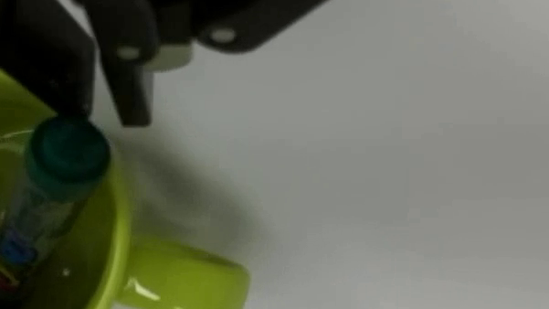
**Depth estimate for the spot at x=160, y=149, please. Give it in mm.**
258 mm

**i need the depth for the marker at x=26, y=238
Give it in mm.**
176 mm

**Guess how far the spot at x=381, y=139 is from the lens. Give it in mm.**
270 mm

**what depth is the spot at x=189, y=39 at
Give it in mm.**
132 mm

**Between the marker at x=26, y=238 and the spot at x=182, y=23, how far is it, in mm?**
85 mm

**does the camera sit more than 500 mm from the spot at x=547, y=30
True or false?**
false

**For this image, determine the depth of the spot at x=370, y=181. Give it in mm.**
268 mm

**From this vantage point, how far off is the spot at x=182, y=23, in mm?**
126 mm

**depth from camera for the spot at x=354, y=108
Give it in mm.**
270 mm

